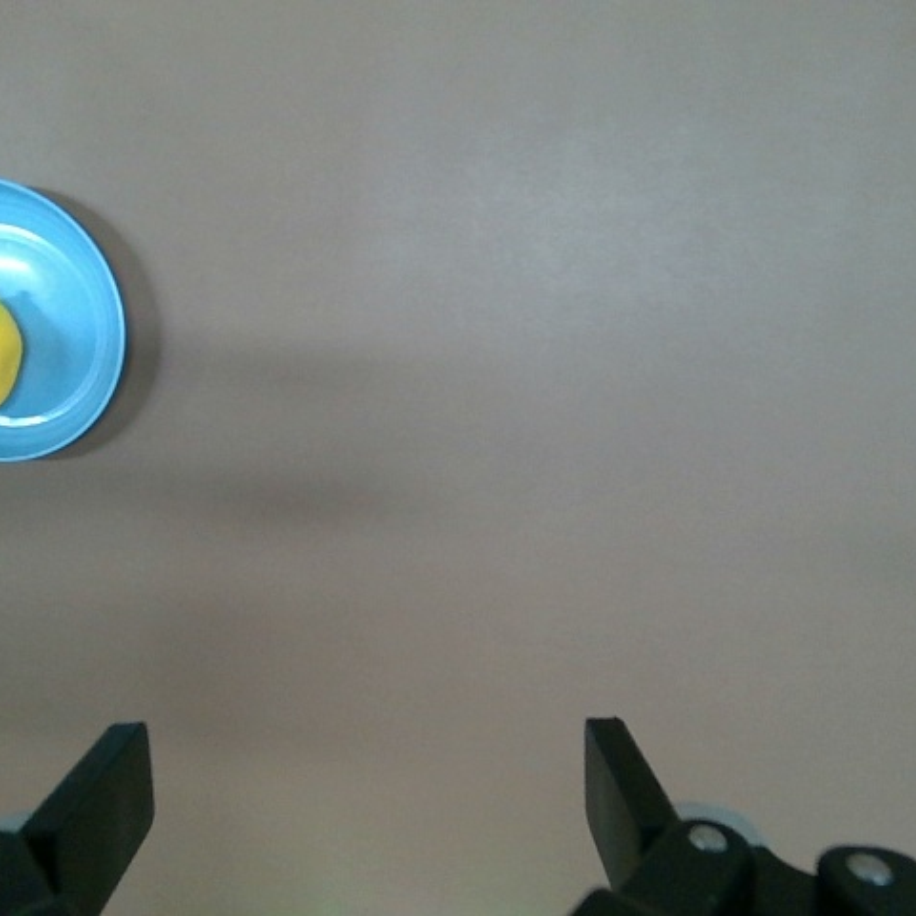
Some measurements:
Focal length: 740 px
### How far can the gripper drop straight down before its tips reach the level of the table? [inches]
about 15.6 inches

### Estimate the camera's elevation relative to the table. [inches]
about 21.4 inches

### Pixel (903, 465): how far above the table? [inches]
about 0.0 inches

